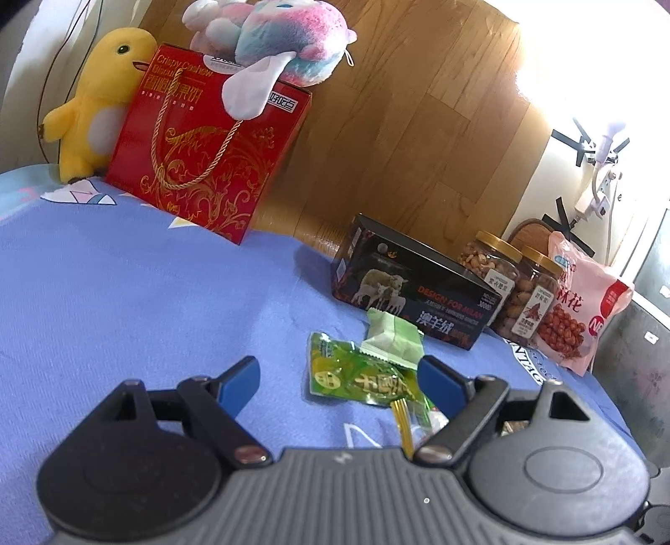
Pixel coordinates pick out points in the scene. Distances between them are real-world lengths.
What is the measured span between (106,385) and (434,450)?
158 millimetres

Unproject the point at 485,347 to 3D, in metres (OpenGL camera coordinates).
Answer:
(0.216, -0.090, -0.435)

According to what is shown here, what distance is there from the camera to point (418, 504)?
0.046 metres

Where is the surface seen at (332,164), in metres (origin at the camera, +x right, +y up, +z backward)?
(-0.017, 0.192, -0.463)

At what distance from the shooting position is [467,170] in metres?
0.482

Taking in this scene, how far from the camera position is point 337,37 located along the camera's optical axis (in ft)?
0.915

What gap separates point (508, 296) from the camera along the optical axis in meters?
0.506

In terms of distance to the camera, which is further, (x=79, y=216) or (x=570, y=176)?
(x=570, y=176)

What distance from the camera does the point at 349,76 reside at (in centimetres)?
39.8

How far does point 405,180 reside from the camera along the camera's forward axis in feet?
1.590

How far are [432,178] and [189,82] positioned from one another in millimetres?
395

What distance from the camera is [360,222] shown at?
367mm

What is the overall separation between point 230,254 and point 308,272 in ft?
0.319

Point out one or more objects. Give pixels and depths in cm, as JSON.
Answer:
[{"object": "dark green pouch", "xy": [360, 377], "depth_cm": 22.4}]

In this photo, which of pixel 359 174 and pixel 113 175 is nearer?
pixel 113 175

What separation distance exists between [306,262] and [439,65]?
1.249 ft

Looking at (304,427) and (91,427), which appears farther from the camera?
(304,427)

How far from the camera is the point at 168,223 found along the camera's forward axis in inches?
11.83
